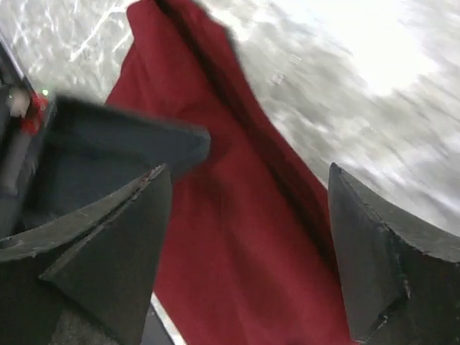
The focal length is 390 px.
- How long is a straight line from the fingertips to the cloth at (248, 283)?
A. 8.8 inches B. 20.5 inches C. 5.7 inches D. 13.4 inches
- C
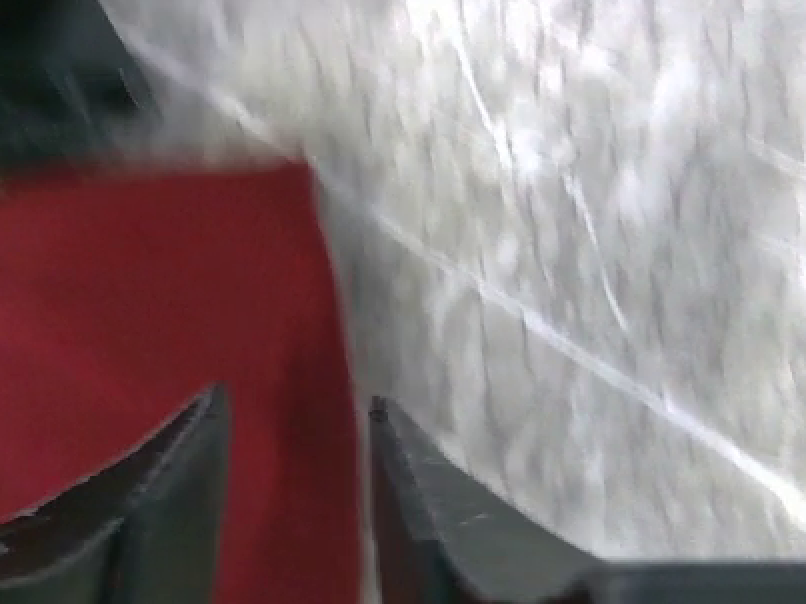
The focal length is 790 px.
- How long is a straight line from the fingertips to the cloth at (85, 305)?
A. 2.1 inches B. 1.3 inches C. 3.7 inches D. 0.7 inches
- C
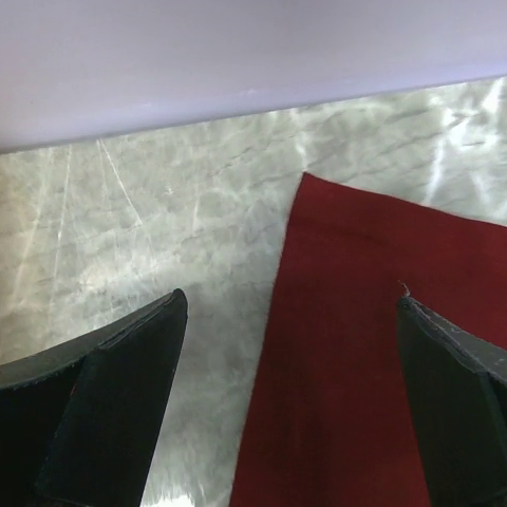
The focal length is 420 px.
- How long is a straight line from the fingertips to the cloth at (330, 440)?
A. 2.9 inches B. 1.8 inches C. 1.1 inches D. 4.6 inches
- A
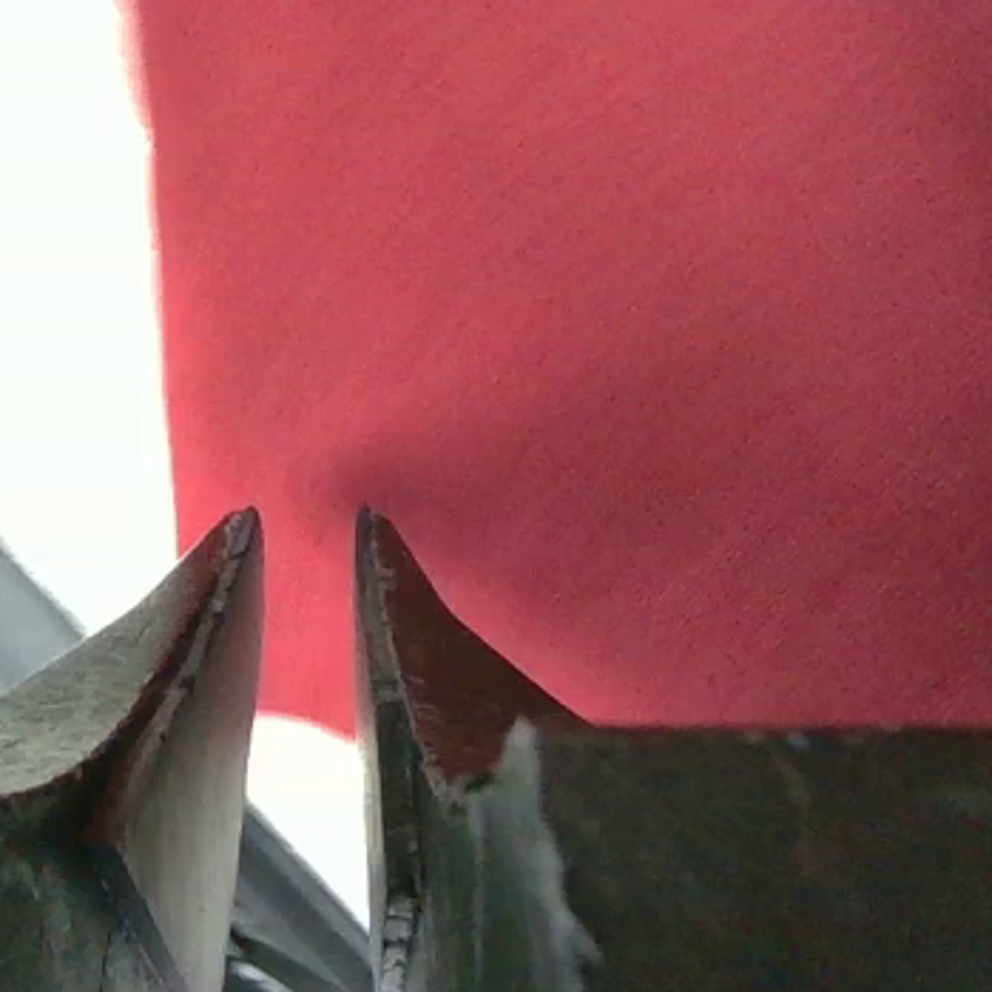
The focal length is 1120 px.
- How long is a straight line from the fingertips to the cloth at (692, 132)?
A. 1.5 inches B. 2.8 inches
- B
